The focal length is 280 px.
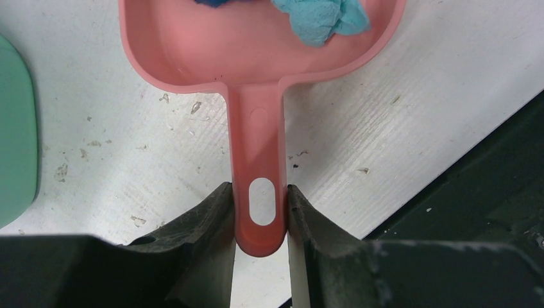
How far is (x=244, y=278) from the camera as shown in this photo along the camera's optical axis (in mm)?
245

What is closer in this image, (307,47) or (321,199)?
(307,47)

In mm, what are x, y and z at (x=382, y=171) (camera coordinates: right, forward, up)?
(76, 188, -10)

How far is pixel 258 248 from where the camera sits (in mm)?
130

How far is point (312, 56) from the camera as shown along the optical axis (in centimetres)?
15.6

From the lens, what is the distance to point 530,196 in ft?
0.572

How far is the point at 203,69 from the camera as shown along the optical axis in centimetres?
16.4

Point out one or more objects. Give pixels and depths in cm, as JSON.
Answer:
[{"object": "pink dustpan", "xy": [212, 51], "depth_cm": 16.4}]

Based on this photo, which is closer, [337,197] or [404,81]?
[404,81]

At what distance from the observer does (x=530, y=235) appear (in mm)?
182

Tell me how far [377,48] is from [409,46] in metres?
0.056

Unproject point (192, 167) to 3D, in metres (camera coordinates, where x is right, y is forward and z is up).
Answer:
(-0.060, 0.214, -0.007)

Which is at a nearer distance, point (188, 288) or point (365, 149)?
point (188, 288)

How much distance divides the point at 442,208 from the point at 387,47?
0.377 ft

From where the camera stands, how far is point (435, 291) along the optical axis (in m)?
0.030

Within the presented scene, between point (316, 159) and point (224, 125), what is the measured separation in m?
0.069

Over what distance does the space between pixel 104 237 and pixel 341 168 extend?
227 millimetres

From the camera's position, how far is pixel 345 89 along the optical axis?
17.3 centimetres
